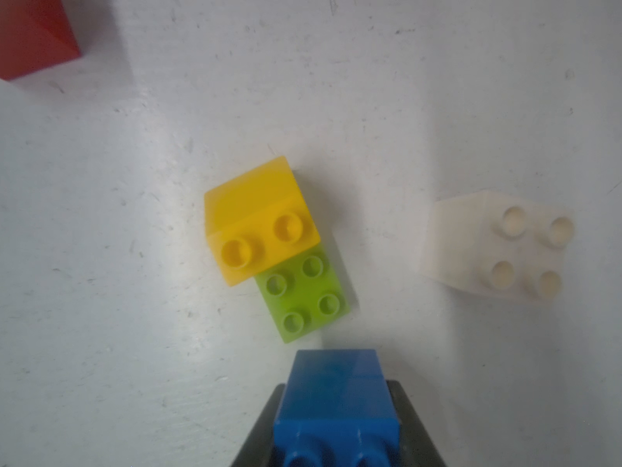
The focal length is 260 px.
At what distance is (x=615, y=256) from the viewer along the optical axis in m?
0.13

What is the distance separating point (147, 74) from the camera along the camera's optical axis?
106 mm

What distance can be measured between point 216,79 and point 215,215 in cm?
5.7

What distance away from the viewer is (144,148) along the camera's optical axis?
10.7 centimetres

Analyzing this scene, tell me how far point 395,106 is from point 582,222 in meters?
0.10

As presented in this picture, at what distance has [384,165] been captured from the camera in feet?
0.37

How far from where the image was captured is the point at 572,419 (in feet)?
0.42

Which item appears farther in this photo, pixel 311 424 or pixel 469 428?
pixel 469 428

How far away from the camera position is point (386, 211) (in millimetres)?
115

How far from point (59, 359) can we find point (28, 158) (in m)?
0.08

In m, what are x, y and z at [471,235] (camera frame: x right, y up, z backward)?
(0.054, -0.001, -0.088)

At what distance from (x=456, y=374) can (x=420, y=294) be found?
1.61 inches

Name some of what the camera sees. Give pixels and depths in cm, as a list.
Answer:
- blue brick (336, 404): 7.1 cm
- lime-green brick (303, 295): 10.3 cm
- white brick (498, 246): 8.4 cm

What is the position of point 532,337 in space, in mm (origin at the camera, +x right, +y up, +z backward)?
(106, -46, -125)

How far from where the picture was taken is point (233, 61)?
0.11 meters

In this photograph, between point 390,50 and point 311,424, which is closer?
point 311,424

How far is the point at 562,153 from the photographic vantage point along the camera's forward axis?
12.1 centimetres
